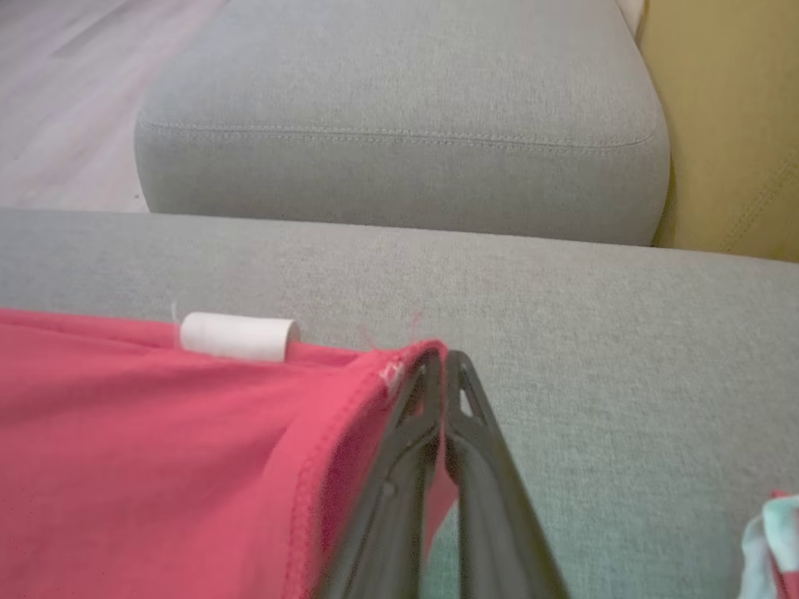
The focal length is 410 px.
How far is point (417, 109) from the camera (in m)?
0.368
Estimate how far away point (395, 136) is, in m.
0.367
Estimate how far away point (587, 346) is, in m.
0.194
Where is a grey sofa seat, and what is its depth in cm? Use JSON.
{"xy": [450, 115], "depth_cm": 36.7}
